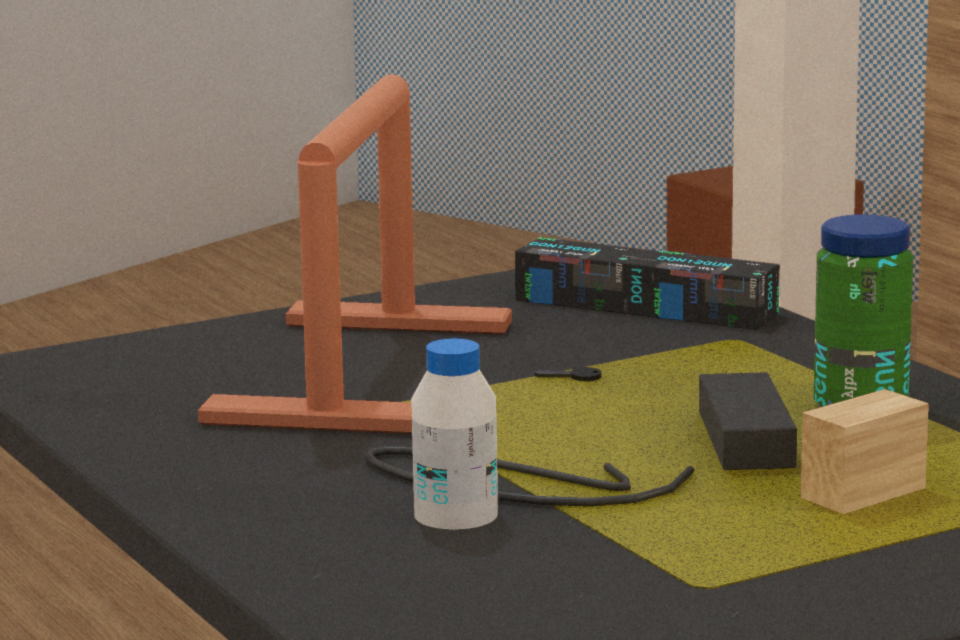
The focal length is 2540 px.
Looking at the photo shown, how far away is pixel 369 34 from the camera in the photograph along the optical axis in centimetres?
592.6

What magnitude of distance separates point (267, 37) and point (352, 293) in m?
0.764

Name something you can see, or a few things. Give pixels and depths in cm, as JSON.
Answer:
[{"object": "jar", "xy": [862, 308], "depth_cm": 159.0}]

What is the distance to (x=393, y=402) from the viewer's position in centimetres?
162.6

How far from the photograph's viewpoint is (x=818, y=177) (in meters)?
4.187

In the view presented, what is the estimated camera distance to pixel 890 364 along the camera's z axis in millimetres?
1604

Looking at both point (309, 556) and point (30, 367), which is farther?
point (30, 367)

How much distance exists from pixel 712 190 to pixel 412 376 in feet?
9.854

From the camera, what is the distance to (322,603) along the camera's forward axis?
4.411 ft

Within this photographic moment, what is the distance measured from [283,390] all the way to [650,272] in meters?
0.302

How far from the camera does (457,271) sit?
5.436m

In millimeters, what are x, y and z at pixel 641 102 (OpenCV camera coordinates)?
(348, -468, 5477)

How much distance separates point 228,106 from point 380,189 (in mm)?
3920

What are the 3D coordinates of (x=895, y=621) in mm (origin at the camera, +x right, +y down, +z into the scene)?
(214, 155, 1310)

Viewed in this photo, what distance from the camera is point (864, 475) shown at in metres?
1.459

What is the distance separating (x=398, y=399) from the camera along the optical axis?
5.489ft

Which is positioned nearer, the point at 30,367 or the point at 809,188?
the point at 30,367

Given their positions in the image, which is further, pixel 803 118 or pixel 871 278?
pixel 803 118
